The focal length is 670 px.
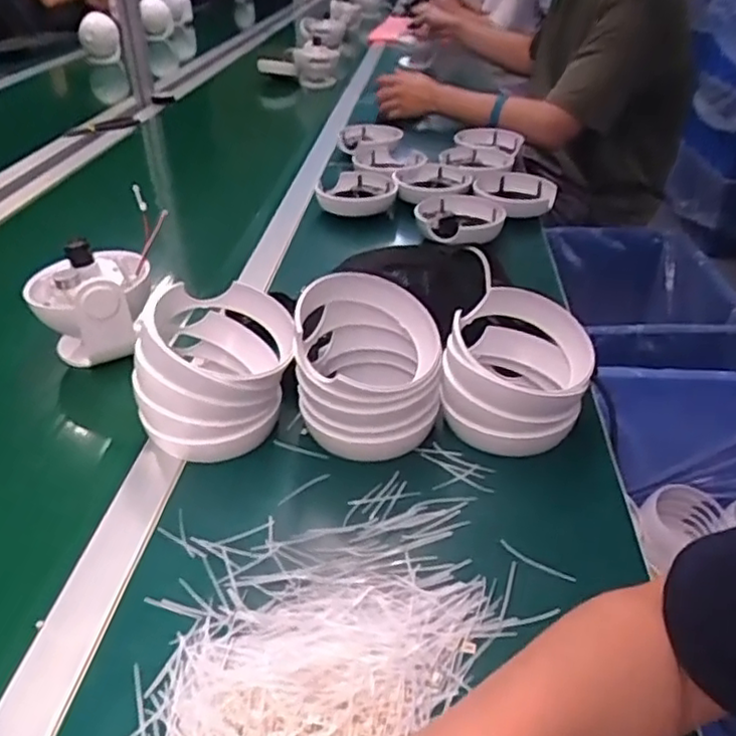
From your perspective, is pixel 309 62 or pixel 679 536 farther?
pixel 309 62

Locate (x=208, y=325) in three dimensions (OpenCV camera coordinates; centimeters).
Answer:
(-14.1, -3.8, 59.2)

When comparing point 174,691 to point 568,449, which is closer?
point 174,691

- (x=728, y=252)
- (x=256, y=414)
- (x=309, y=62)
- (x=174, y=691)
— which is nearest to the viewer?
(x=174, y=691)

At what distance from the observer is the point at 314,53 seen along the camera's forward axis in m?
1.80

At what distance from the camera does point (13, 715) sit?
391 millimetres

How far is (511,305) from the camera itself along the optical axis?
23.38 inches

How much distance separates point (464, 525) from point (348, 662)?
139mm

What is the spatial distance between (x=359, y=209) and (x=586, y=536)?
0.63 m

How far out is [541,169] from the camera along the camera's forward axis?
1531mm

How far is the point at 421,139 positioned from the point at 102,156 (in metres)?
0.68

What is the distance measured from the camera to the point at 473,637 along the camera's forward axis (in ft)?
1.34

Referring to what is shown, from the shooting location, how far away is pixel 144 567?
457mm

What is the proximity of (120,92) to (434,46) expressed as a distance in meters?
1.03

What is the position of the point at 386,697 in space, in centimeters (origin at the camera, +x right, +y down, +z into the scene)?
(1.0, 18.3, 37.2)

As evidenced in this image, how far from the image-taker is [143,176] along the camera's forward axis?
5.249 feet

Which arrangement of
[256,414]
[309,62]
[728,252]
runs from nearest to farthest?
[256,414], [309,62], [728,252]

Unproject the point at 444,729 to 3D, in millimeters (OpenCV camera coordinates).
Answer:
(30, 140, 259)

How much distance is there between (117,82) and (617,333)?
188.7 cm

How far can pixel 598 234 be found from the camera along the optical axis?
1.44m

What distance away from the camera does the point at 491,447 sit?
54.8 centimetres

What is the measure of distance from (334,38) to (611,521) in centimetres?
252.9

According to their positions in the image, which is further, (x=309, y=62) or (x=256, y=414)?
(x=309, y=62)
